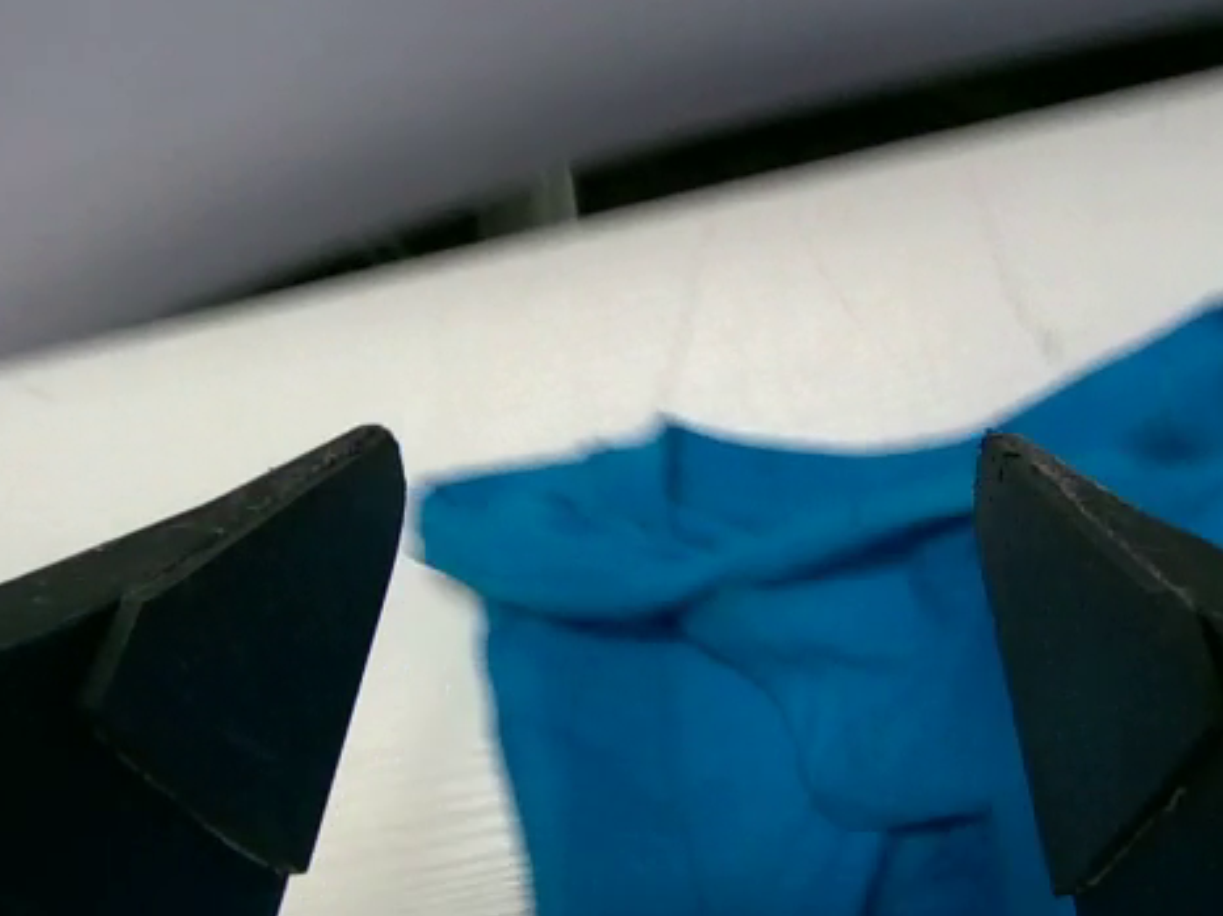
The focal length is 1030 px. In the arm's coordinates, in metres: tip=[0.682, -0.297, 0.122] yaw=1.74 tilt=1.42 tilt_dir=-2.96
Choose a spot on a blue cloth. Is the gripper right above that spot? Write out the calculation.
Blue cloth: pixel (759, 749)
Spot straight below the gripper: (725, 585)
Offset right in the image ≈ 0.005 m
Offset up in the image ≈ -0.027 m
Image right, in the arm's axes = (cos(yaw), sin(yaw)) = (cos(1.74), sin(1.74)) = (-0.168, 0.986)
Image up, in the arm's axes = (-sin(yaw), cos(yaw)) = (-0.986, -0.168)
Move = offset right × image right + offset up × image up = 0.005 × (-0.168, 0.986) + (-0.027) × (-0.986, -0.168) = (0.026, 0.009) m
Goal = tip + move = (0.682, -0.297) + (0.026, 0.009) = (0.708, -0.288) m
Length of the move = √(0.026² + 0.009²) = 0.028 m
Lined up (within 0.02 m)? 0.028 ≥ 0.02, so no
